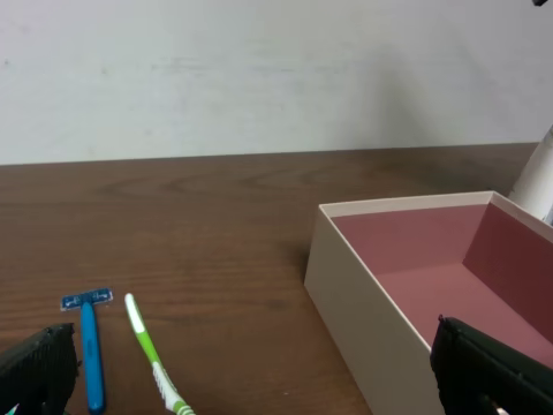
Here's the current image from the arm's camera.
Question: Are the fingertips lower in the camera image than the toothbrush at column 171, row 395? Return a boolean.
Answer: False

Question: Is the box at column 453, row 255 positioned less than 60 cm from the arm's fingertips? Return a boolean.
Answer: True

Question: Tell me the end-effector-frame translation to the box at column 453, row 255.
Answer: Right 8.7 in, down 5.8 in, forward 10.4 in

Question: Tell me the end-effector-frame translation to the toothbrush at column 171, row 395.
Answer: Left 2.0 in, down 5.9 in, forward 3.9 in

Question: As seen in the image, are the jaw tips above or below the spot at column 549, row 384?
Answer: Above

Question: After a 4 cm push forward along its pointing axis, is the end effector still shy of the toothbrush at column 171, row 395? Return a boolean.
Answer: True

